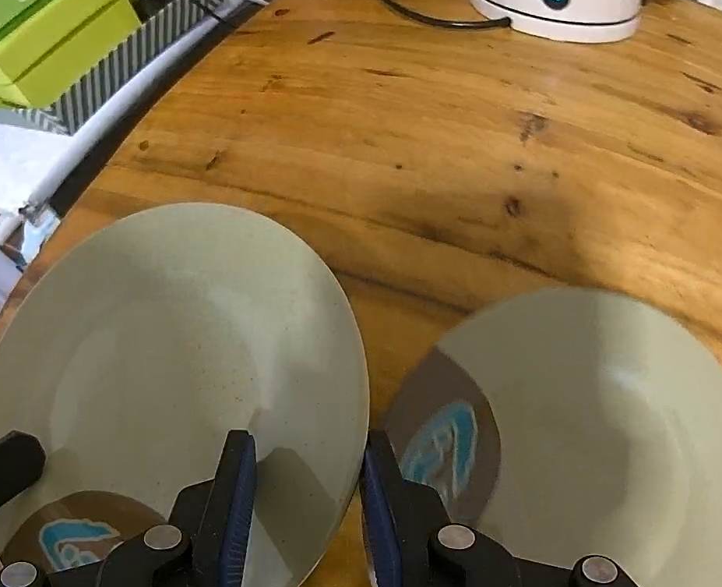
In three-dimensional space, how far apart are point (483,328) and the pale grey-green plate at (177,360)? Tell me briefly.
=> The estimated distance from the pale grey-green plate at (177,360) to point (483,328) is 10.7 cm.
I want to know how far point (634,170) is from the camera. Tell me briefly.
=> Point (634,170) has a depth from the camera of 22.0 cm.
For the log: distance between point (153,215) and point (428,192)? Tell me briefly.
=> Measured point to point, point (153,215) and point (428,192) are 13.3 cm apart.
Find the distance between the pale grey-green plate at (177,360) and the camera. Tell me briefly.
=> The estimated depth of the pale grey-green plate at (177,360) from the camera is 14.4 cm.
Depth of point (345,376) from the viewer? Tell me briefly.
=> The depth of point (345,376) is 12.1 cm.
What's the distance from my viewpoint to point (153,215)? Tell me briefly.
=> From the lens, point (153,215) is about 15.6 cm away.
